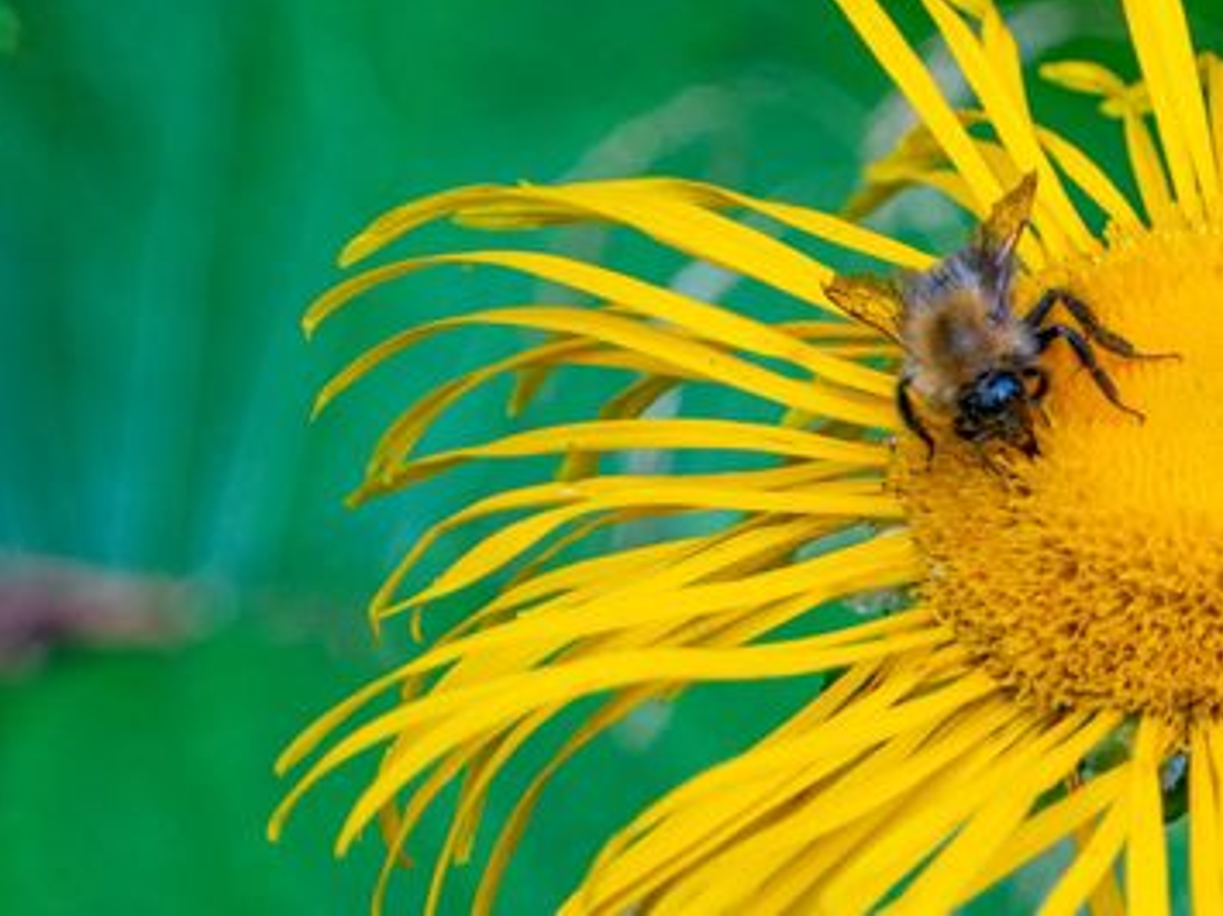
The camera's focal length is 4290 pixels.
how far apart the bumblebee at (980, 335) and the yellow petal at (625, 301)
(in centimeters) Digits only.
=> 1.8
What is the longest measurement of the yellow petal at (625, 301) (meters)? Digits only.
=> 0.027
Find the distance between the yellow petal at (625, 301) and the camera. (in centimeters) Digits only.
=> 20.0
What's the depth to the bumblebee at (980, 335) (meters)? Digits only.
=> 0.193
